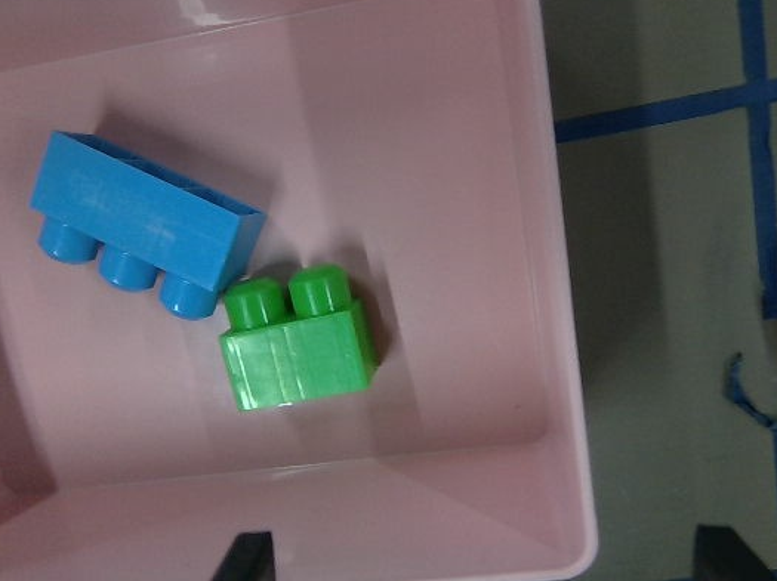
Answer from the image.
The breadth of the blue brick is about 59 mm.
